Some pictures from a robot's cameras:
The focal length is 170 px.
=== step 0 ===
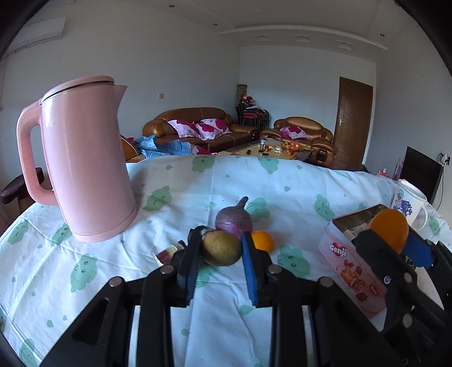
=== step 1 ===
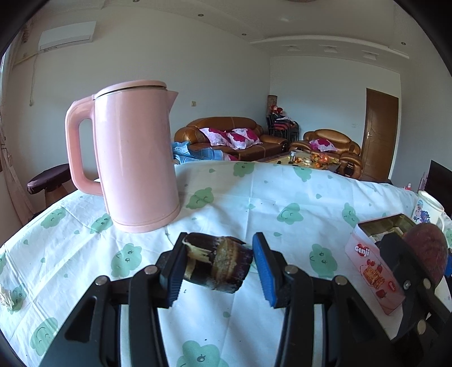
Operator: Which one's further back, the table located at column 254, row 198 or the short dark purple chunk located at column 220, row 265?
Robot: table
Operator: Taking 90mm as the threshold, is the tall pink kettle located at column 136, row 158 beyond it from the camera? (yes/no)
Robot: Yes.
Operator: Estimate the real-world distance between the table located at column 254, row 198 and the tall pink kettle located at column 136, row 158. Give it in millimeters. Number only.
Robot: 225
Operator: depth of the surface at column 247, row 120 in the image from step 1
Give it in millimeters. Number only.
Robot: 3335
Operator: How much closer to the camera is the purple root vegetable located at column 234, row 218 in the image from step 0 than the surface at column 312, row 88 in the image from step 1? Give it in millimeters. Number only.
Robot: 3025
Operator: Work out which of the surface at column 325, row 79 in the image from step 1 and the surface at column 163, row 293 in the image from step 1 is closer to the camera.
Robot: surface at column 163, row 293 in the image from step 1
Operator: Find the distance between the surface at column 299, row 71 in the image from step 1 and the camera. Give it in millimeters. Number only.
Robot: 3251
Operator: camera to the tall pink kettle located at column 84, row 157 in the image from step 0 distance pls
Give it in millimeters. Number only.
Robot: 168
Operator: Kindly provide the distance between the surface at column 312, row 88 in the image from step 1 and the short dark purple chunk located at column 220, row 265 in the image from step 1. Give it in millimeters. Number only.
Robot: 4679
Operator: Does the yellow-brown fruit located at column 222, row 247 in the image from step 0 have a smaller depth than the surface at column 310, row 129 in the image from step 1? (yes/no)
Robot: Yes.
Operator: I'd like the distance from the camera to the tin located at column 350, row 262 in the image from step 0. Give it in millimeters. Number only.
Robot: 153
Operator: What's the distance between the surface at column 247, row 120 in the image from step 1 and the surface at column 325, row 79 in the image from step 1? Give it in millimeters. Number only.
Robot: 2387
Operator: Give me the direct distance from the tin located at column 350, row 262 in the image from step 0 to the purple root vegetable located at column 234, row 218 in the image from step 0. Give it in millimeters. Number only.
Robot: 160
